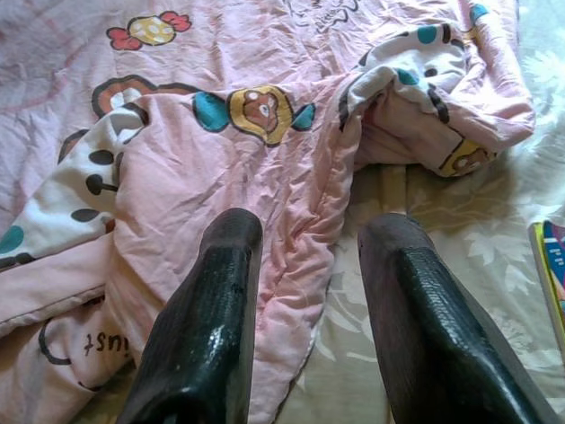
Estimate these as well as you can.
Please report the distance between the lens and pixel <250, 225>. It's 3.8 inches away.
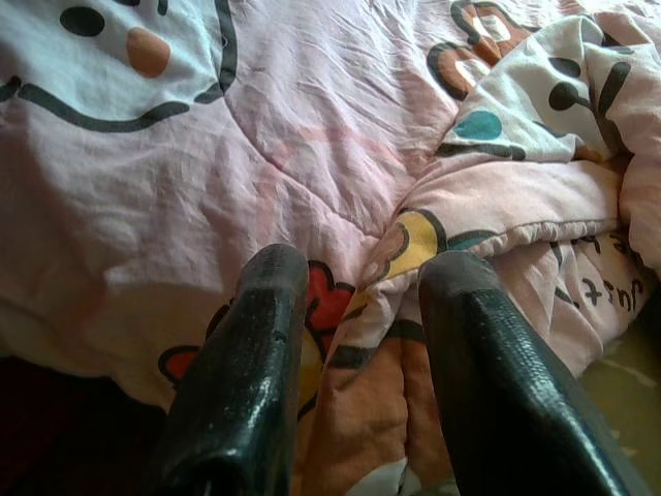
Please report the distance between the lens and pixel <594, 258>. It's 9.4 inches away.
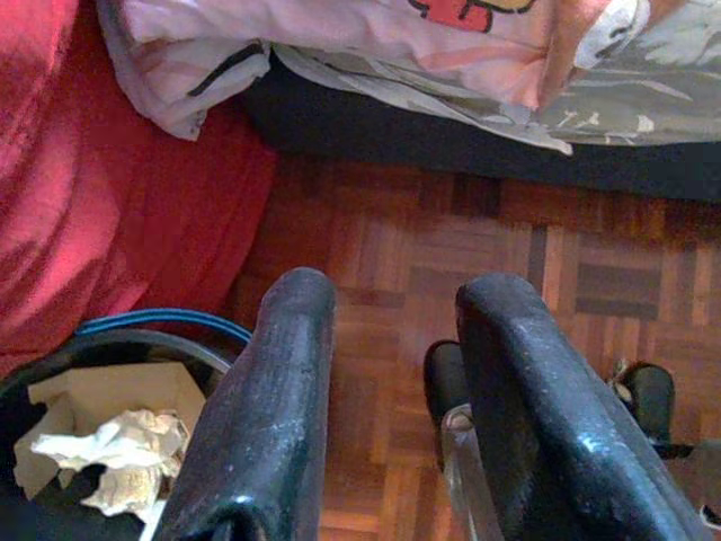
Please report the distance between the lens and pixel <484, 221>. It's 27.6 inches away.
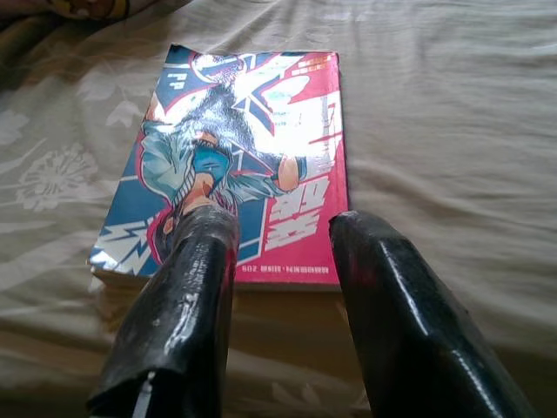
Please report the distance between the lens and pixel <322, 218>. It's 8.6 inches away.
